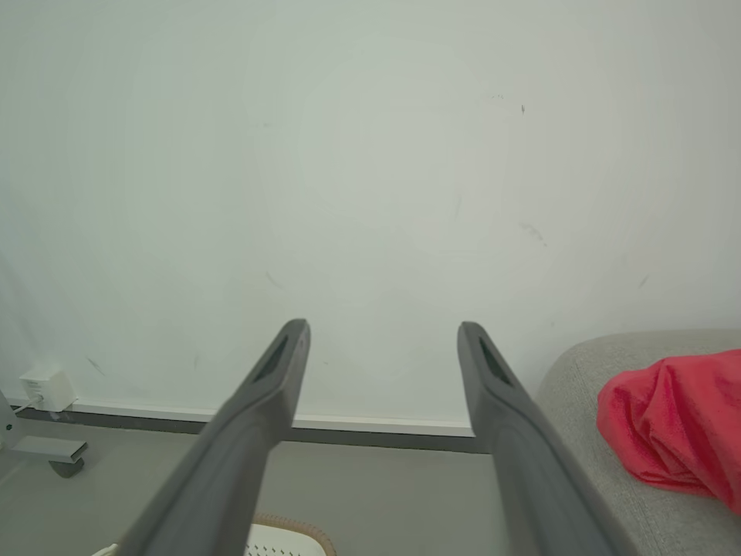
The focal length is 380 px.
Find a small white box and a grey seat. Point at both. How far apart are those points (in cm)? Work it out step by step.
Small white box: at (45, 381), depth ≈ 80.8 cm
Grey seat: at (676, 523), depth ≈ 24.4 cm
Offset in the image plane ≈ 95.7 cm
Depth offset = 80.8 − 24.4 = 56.4 cm
Distance = √(offset in the image plane² + depth offset²) = √(95.7² + 56.4²) = 111.1 cm
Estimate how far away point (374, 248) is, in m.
0.593
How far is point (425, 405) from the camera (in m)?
0.710
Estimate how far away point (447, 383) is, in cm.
68.1
